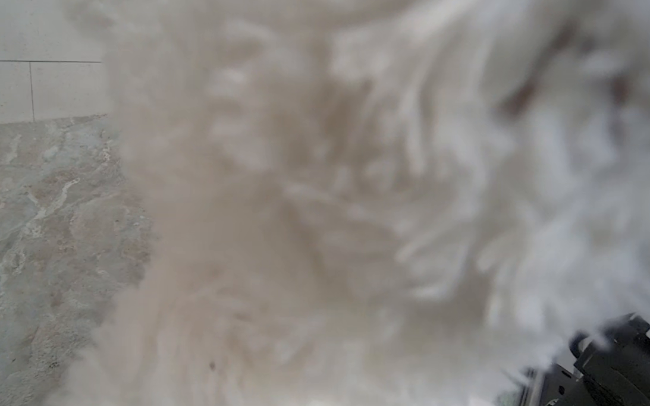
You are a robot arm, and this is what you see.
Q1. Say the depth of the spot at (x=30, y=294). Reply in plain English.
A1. Measured from the camera, the spot at (x=30, y=294) is 33.7 cm away.

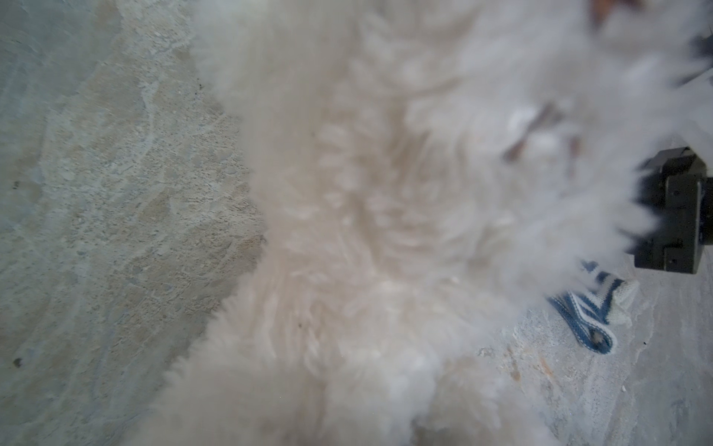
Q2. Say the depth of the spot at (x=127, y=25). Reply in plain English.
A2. Measured from the camera, the spot at (x=127, y=25) is 16.7 cm away.

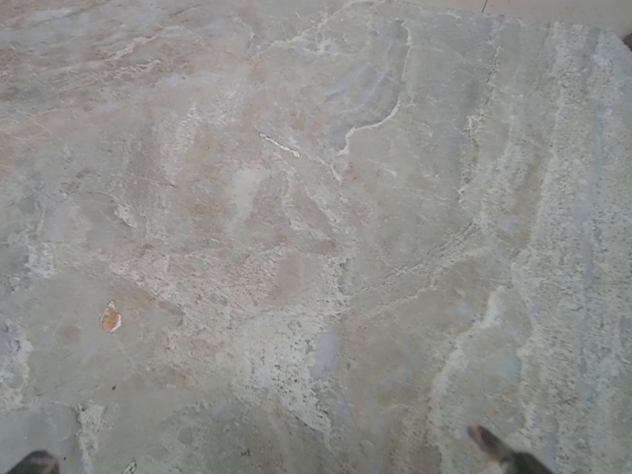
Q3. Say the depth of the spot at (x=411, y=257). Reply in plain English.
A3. Measured from the camera, the spot at (x=411, y=257) is 22.1 cm away.

